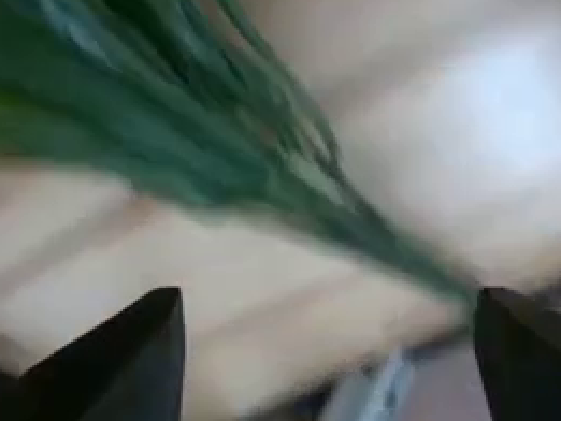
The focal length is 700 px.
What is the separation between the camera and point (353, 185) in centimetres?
20.6

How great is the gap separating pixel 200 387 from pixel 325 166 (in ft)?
0.425

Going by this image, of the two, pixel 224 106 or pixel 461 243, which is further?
pixel 461 243

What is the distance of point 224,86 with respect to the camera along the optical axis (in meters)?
0.156

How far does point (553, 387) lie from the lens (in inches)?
3.26

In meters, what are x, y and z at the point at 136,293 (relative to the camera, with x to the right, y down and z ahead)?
(-0.047, 0.027, 0.224)

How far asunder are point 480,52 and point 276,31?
5.4 cm

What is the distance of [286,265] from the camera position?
0.756ft

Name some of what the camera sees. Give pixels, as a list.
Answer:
- stems [110, 89]

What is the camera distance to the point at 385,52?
0.559ft

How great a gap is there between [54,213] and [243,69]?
0.070 metres

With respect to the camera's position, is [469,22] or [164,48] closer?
[164,48]

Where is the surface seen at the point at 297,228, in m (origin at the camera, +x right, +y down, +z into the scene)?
(0.005, 0.005, 0.206)

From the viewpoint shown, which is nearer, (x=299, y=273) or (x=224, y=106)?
(x=224, y=106)

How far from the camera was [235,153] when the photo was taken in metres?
0.167

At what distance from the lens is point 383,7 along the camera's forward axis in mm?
160

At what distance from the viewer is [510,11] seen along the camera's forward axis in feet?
0.552

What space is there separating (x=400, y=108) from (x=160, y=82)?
0.229 ft
